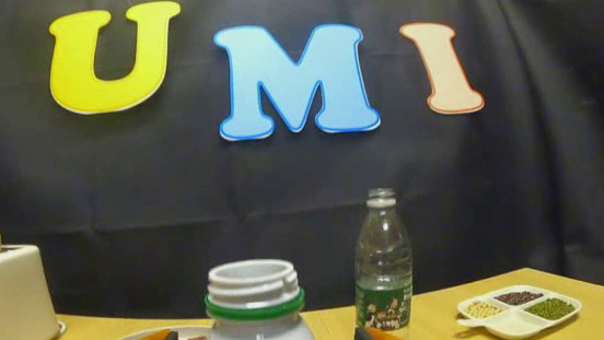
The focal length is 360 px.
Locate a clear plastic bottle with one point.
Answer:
(383, 267)

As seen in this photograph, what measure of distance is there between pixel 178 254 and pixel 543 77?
106.1cm

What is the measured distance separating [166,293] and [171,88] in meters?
0.46

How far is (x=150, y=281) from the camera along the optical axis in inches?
23.09

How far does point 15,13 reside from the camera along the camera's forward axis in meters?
0.61

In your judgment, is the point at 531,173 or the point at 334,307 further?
the point at 531,173

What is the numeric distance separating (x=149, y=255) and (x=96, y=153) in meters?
0.25

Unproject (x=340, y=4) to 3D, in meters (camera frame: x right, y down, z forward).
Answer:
(0.105, -0.482, 0.821)

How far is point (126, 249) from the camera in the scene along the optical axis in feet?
1.92

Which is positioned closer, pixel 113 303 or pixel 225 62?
pixel 113 303

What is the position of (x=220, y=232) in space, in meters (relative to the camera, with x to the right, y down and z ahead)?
(-0.149, 0.131, 0.637)

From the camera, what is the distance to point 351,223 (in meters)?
0.70

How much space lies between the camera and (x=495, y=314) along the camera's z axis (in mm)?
385

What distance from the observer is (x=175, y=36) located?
70.0 centimetres

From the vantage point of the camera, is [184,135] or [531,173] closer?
[184,135]

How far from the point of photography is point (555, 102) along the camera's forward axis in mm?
801

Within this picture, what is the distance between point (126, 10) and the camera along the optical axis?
688 millimetres

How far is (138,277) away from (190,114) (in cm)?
37.2
